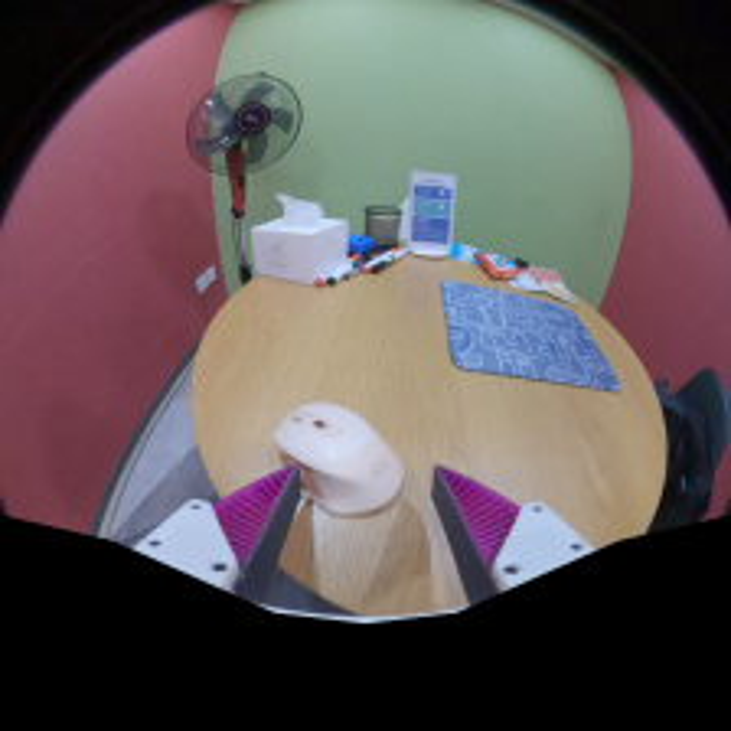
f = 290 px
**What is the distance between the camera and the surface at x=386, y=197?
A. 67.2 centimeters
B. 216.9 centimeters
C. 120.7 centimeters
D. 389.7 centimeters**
C

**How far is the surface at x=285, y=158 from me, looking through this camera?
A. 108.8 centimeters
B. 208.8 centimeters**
A

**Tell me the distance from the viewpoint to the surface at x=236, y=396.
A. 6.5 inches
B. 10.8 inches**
B

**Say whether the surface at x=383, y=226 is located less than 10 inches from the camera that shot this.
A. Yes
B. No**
B

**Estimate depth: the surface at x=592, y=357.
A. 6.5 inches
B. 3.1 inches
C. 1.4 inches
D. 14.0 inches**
D

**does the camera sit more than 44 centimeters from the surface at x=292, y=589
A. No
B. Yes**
B

